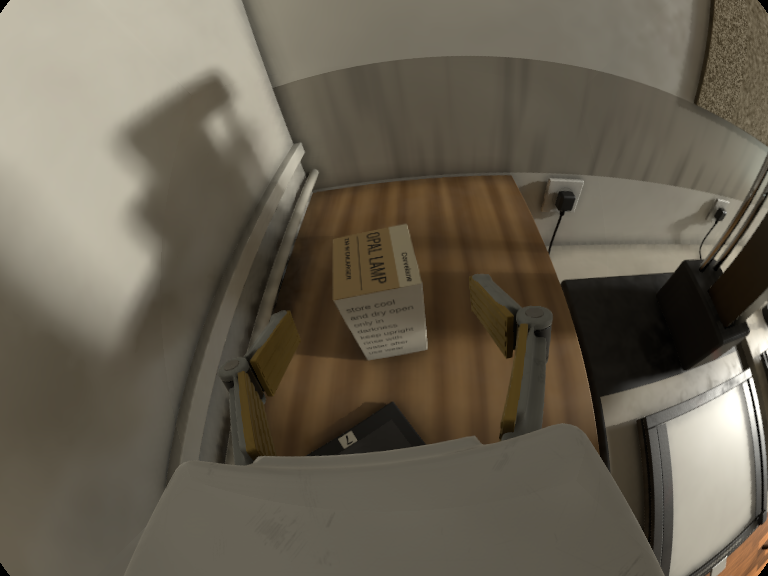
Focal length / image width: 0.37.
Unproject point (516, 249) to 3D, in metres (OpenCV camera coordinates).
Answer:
(0.186, -0.054, 0.368)

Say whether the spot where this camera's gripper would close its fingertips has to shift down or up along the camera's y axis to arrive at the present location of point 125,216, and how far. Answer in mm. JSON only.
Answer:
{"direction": "up", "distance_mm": 72}

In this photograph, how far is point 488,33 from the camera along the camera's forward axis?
27.1 cm

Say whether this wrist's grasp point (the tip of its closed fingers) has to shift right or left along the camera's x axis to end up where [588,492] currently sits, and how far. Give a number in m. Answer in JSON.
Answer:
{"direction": "right", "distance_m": 0.035}

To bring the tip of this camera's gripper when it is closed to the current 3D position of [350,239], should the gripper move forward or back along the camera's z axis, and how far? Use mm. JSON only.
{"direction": "forward", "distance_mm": 76}

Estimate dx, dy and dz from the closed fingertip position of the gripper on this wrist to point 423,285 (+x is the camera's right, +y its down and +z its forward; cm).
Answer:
(5.2, -2.1, 18.8)

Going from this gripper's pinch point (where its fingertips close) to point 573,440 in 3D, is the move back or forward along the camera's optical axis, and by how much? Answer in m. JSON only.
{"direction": "back", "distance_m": 0.132}

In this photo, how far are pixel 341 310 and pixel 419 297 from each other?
0.206 feet

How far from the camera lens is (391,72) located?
0.339m

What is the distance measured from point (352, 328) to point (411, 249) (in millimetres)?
86

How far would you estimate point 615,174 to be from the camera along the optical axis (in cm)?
42.4

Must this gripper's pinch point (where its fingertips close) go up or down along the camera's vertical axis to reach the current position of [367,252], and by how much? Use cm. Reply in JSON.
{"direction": "up", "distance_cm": 4.7}

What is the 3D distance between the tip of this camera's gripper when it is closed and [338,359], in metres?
0.168

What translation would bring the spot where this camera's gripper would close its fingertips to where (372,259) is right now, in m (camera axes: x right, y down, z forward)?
(-0.007, -0.041, 0.058)

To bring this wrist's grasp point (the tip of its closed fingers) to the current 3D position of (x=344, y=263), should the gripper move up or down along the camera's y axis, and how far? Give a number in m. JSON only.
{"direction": "up", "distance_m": 0.038}

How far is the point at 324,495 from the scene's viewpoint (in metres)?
0.041

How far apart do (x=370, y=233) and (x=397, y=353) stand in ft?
0.444

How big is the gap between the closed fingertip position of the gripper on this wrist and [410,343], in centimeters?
12.7

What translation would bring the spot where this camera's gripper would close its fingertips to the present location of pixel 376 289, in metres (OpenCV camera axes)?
(-0.004, -0.017, 0.040)

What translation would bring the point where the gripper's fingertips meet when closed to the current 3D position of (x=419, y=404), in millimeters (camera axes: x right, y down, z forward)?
(38, 102, 102)
